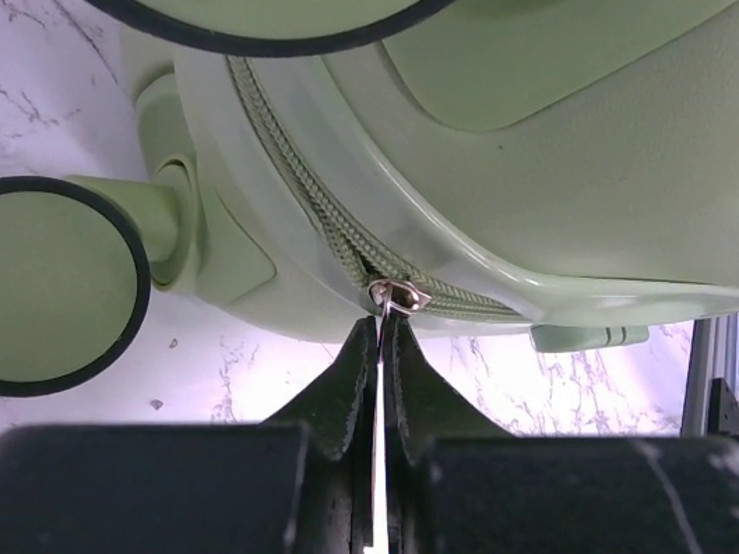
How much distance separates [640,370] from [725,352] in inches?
10.10

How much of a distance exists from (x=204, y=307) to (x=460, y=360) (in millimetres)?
156

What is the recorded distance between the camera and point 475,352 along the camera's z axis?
0.328 metres

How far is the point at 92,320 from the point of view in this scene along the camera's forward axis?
0.146 meters

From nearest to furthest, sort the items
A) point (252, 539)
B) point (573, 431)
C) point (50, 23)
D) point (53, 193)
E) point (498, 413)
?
point (252, 539)
point (53, 193)
point (50, 23)
point (498, 413)
point (573, 431)

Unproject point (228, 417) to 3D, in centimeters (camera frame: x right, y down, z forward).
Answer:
(-5.4, 5.4, 21.4)

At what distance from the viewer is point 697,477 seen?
1.25 inches

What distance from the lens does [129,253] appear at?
0.152m

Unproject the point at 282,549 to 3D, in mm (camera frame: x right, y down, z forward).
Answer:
(-5, 16, 32)

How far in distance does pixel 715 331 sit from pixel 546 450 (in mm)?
738

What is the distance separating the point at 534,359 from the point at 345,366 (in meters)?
0.289

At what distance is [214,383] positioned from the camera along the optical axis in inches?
8.43

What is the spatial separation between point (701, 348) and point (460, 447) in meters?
0.676

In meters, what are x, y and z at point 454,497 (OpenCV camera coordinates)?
(0.005, 0.013, 0.032)

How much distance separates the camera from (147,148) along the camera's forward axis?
0.205m

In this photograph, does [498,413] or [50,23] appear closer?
[50,23]

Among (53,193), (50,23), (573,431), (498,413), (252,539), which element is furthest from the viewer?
(573,431)

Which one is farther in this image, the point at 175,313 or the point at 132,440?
the point at 175,313

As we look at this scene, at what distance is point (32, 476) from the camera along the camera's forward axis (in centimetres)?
3.3

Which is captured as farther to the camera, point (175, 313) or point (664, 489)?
point (175, 313)

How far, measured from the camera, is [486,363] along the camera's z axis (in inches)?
13.08

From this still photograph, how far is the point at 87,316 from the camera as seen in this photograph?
145 millimetres
